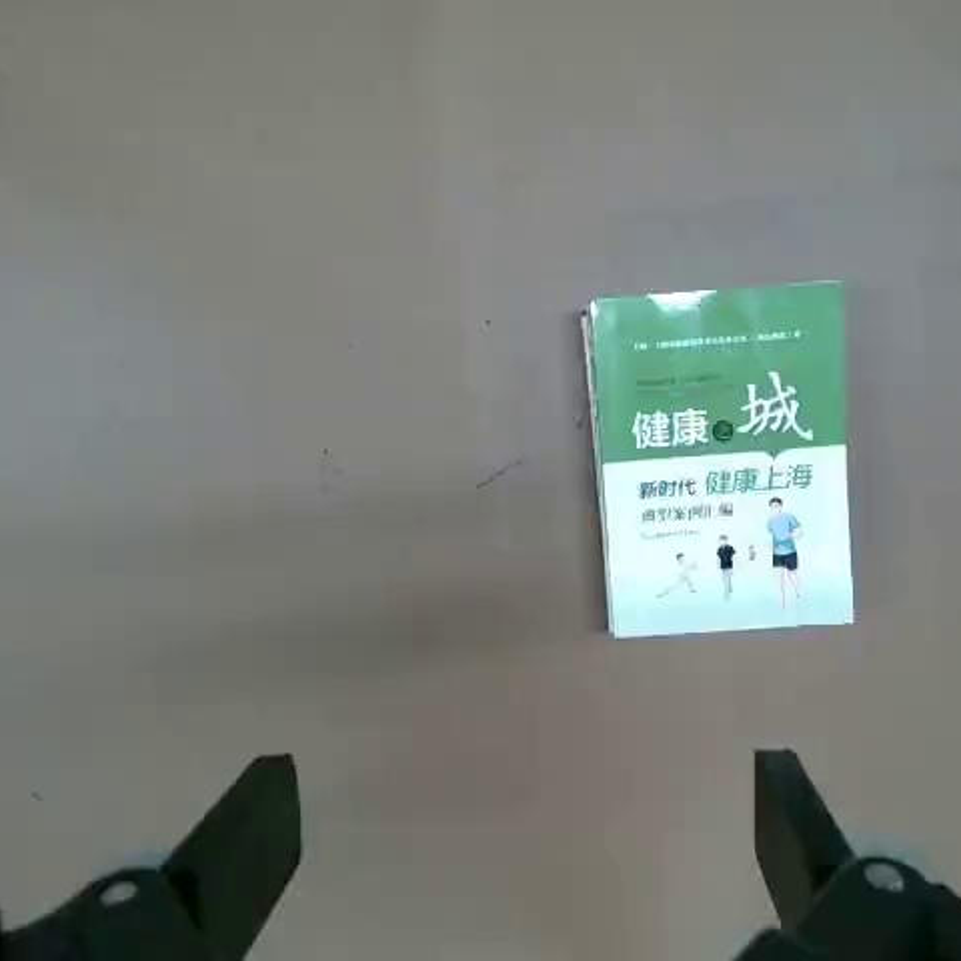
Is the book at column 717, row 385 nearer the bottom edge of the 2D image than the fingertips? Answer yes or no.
No.
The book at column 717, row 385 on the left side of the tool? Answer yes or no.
No.
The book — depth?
About 53.6 cm.
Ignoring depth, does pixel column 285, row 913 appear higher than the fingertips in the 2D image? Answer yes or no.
No.
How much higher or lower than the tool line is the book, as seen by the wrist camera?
7.8 cm up.
